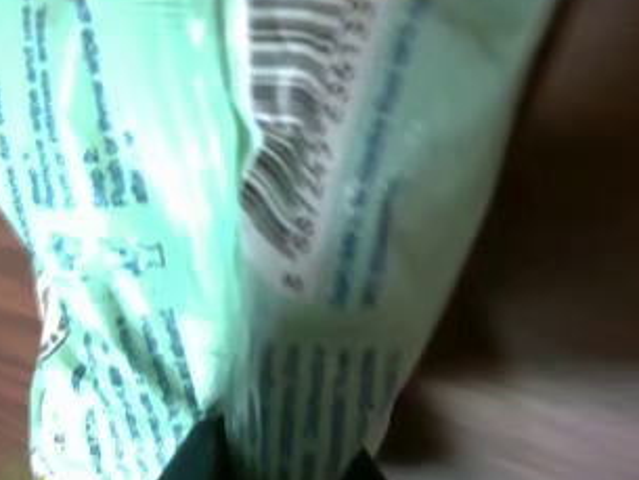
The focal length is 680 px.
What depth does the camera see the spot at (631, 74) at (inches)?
3

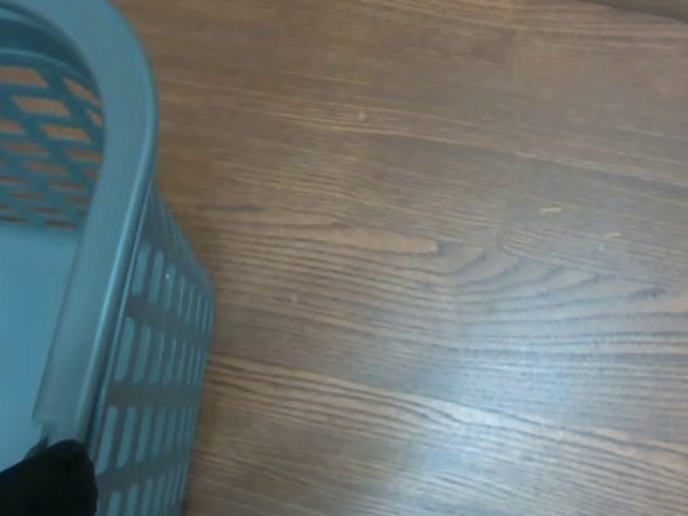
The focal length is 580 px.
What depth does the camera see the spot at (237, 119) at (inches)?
20

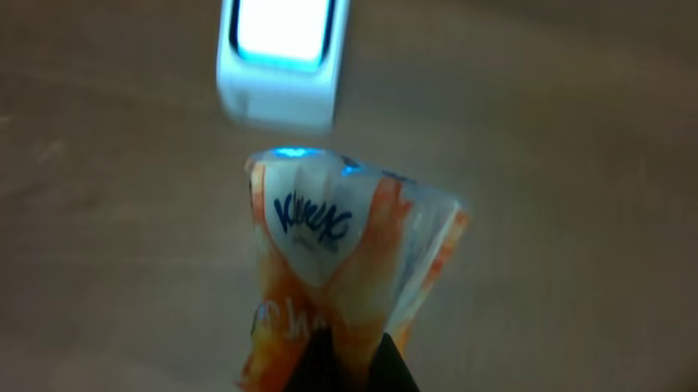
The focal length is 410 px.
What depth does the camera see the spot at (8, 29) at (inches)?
14

